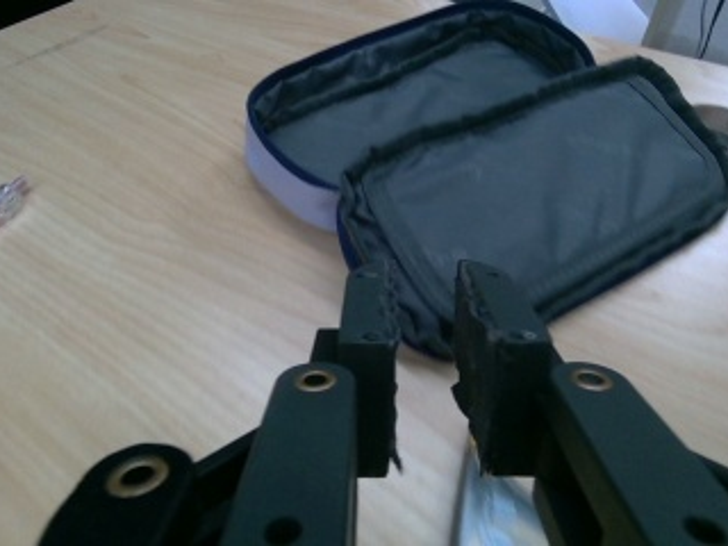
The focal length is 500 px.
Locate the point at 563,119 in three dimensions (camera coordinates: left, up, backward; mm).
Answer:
(-105, 81, -255)

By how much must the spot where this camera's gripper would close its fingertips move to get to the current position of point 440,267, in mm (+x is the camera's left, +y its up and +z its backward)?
(-18, 9, -89)

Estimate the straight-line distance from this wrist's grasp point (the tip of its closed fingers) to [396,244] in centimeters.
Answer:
9.7

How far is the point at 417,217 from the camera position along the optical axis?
21.2 cm

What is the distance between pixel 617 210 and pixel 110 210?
26.9 cm

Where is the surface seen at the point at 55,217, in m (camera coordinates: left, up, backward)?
(0.171, 0.031, -0.281)

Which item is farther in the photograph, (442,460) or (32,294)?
(32,294)

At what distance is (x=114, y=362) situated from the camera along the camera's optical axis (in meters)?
0.22

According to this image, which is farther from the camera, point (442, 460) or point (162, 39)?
point (162, 39)

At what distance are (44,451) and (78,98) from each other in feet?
0.89

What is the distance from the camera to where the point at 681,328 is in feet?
0.69

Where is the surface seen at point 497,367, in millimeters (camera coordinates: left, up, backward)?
(-20, -14, -75)

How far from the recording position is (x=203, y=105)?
0.35m

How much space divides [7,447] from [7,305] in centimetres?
7.6

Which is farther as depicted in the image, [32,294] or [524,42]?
[524,42]

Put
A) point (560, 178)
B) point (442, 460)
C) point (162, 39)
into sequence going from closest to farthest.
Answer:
point (442, 460) → point (560, 178) → point (162, 39)

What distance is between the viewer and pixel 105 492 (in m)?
0.05

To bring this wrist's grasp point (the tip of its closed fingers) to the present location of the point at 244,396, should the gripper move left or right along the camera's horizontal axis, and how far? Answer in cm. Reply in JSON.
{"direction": "left", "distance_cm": 6.2}

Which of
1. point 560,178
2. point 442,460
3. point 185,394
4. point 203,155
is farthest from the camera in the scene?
point 203,155

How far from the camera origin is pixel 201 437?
0.19 m

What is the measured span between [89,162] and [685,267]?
1.120ft

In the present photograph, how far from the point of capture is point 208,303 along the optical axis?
0.773ft

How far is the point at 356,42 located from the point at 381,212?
171mm

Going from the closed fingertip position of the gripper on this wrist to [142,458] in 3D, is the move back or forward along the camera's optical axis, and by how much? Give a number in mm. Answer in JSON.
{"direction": "back", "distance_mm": 53}

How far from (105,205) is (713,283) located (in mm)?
319

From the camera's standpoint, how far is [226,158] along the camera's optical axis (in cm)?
30.8

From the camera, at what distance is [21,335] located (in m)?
0.23
